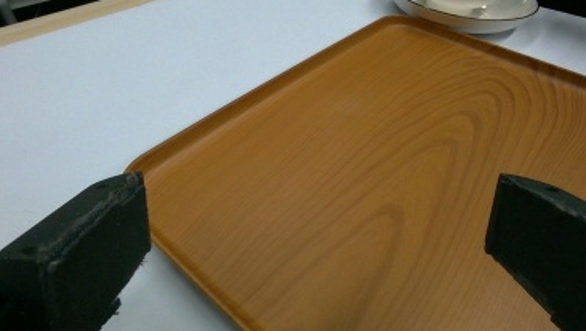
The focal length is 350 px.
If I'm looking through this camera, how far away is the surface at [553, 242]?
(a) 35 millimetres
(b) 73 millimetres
b
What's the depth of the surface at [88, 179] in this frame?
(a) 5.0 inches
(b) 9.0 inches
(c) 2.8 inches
b
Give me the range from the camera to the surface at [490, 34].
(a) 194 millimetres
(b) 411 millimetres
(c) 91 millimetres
b
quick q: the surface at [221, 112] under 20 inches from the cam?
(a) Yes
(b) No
a
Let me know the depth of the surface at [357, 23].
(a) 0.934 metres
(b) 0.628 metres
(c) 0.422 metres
c
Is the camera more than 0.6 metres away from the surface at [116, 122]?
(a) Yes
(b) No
b
